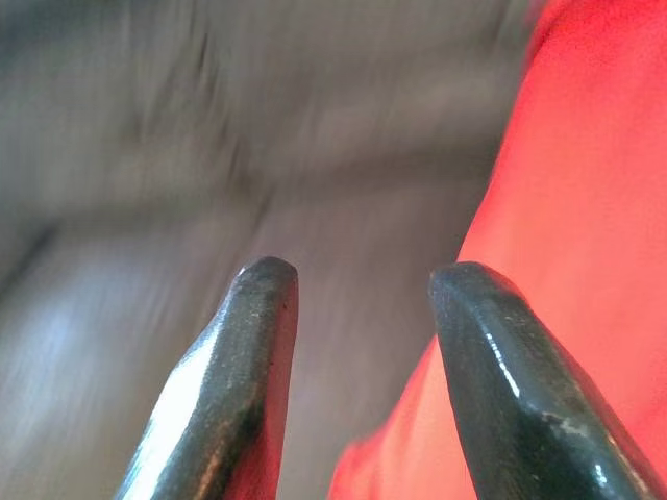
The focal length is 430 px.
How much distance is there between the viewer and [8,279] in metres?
0.805

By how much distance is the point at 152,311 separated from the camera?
56.6 centimetres

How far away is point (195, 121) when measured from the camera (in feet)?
2.098

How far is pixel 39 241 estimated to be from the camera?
844 mm

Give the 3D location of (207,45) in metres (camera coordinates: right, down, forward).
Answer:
(-0.179, -0.280, 0.581)

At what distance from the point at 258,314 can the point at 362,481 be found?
1.010 feet

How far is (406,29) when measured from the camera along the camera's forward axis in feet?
1.596

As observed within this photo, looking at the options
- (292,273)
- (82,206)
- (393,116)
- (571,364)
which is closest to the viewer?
(571,364)

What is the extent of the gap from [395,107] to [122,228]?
0.554 m

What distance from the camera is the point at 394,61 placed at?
1.663 ft

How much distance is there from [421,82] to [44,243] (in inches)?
31.06

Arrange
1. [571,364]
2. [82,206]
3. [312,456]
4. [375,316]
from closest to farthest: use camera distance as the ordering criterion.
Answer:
[571,364], [312,456], [375,316], [82,206]

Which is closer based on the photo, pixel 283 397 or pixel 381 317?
pixel 283 397

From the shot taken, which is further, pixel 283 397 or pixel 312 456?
pixel 312 456

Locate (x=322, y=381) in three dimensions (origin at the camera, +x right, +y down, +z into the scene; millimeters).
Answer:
(-14, 129, 406)

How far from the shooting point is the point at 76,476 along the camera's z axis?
0.443 m

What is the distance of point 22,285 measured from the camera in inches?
30.77

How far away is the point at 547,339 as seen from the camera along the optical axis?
0.065 meters

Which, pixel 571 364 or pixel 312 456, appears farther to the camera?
pixel 312 456

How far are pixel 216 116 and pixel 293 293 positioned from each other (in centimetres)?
60.9

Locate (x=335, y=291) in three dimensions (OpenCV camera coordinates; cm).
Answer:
(-0.3, 4.9, 47.9)

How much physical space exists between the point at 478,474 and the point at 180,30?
66.0cm

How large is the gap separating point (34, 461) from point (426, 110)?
23.89 inches
